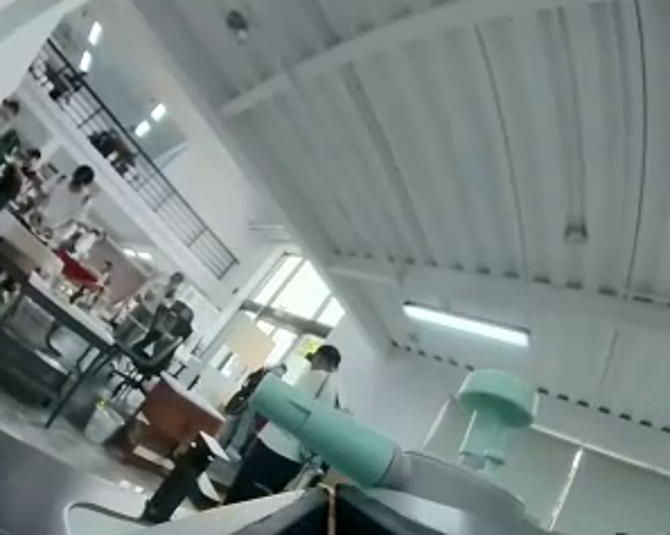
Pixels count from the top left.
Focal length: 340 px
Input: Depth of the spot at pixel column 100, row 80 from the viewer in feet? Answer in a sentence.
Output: The spot at pixel column 100, row 80 is at a depth of 19.5 ft.
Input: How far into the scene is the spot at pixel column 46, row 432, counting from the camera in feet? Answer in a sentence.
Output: The camera is separated from the spot at pixel column 46, row 432 by 5.6 ft.
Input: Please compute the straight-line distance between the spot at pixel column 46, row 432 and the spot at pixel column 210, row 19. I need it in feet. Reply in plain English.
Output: Straight-line distance, the spot at pixel column 46, row 432 to the spot at pixel column 210, row 19: 10.5 ft.
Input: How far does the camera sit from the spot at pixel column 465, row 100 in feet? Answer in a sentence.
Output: The spot at pixel column 465, row 100 sits 6.0 ft from the camera.
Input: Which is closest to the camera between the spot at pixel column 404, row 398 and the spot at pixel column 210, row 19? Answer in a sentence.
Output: The spot at pixel column 404, row 398 and the spot at pixel column 210, row 19 differ in depth, and the closer of them is the spot at pixel column 210, row 19.
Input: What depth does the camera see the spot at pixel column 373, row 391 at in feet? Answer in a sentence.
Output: The spot at pixel column 373, row 391 has a depth from the camera of 15.8 ft.
